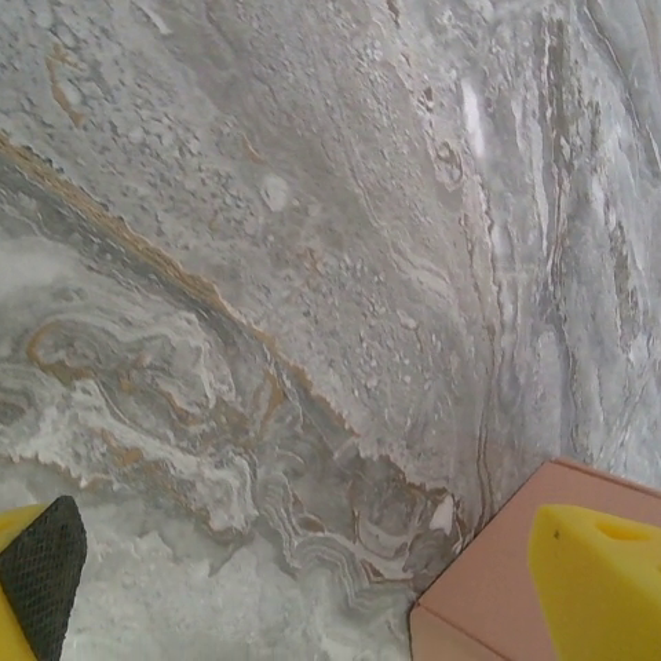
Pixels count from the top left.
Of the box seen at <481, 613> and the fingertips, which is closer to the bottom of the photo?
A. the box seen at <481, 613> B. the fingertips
A

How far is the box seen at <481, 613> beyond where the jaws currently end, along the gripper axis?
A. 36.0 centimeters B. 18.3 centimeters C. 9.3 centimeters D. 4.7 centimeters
C

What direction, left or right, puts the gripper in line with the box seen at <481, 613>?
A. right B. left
A

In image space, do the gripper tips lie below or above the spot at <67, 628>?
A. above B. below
A

